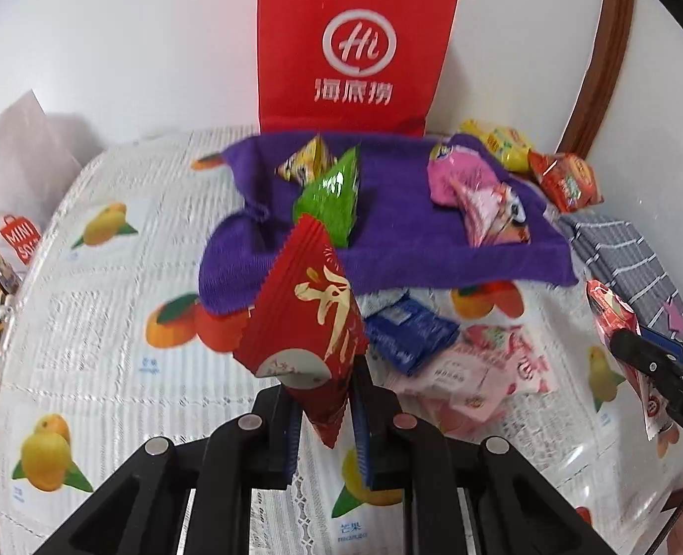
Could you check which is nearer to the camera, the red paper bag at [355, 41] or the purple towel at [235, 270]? The purple towel is the nearer one.
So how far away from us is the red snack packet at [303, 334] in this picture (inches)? Close to 2.9 in.
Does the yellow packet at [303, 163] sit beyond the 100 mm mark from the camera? Yes.
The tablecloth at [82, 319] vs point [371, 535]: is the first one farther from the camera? Yes.
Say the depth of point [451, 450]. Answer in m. The camera is 0.067 m from point [451, 450].
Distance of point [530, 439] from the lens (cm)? It's roughly 17.3 cm from the lens.
